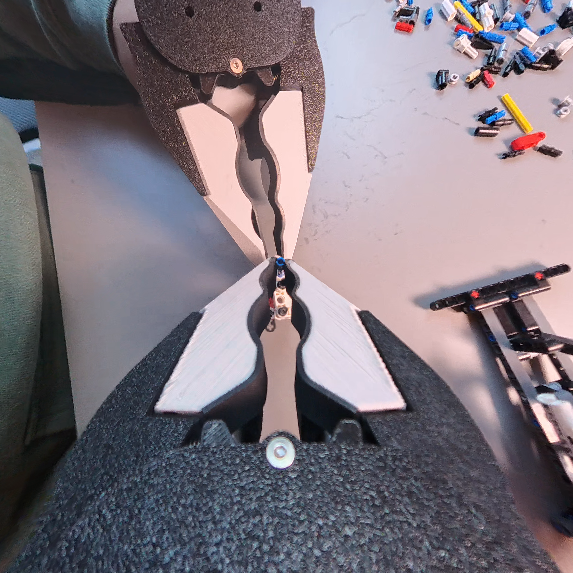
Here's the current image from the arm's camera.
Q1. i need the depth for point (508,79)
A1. 9.1 inches

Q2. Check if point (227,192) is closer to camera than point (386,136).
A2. Yes

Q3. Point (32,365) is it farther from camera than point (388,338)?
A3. Yes

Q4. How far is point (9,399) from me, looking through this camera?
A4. 6.1 inches

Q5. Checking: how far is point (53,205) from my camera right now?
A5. 8.5 inches

